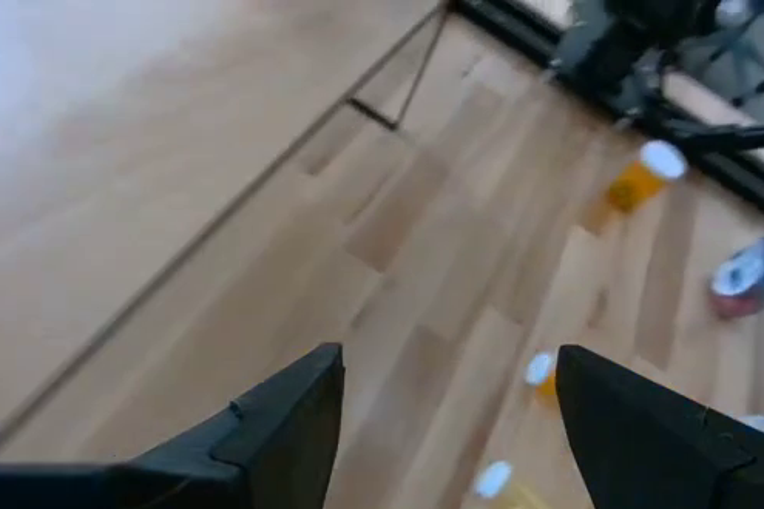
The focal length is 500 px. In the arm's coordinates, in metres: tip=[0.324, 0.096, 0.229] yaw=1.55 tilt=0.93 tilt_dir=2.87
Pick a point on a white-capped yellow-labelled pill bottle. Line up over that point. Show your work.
White-capped yellow-labelled pill bottle: at (540, 370)
Going straight down, the gripper lands at: (309, 504)
Offset right in the image ≈ 0.173 m
Offset up in the image ≈ 0.105 m
Image right, in the arm's axes = (cos(yaw), sin(yaw)) = (cos(1.55), sin(1.55)) = (0.021, 1.000)
Image up, in the arm's axes = (-sin(yaw), cos(yaw)) = (-1.000, 0.021)
Move = offset right × image right + offset up × image up = 0.173 × (0.021, 1.000) + 0.105 × (-1.000, 0.021) = (-0.101, 0.175) m
Goal = tip + move = (0.324, 0.096) + (-0.101, 0.175) = (0.223, 0.271) m
Length of the move = √((-0.101)² + 0.175²) = 0.202 m
Lined up before the move (within 0.02 m)? 0.202 ≥ 0.02, so no
